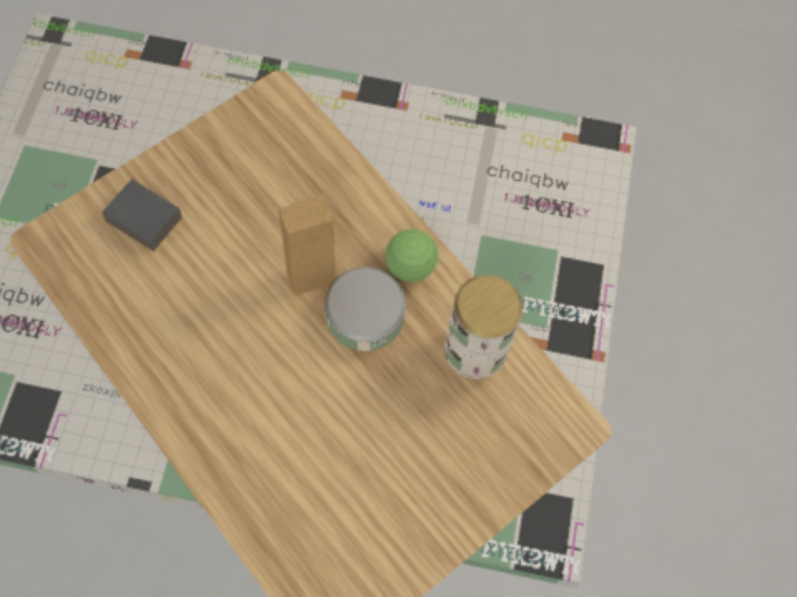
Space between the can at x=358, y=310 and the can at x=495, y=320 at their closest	4.7 cm
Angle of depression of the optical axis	66 deg
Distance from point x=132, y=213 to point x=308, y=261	21.6 cm
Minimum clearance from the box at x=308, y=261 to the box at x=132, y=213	13.5 cm
